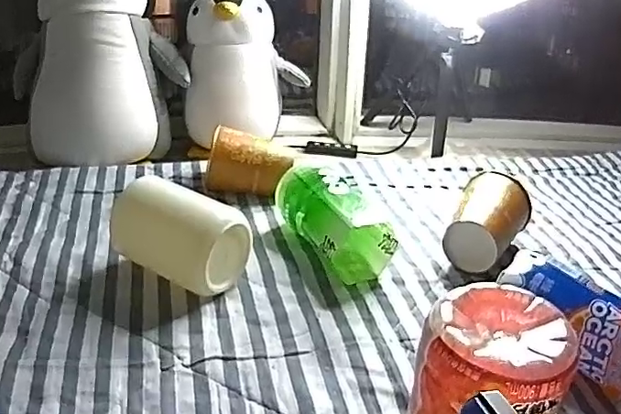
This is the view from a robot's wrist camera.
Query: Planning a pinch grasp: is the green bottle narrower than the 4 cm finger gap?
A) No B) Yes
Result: A
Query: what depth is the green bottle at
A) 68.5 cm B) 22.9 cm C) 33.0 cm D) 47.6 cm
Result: D
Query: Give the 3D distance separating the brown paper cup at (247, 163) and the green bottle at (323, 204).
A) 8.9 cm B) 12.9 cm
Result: B
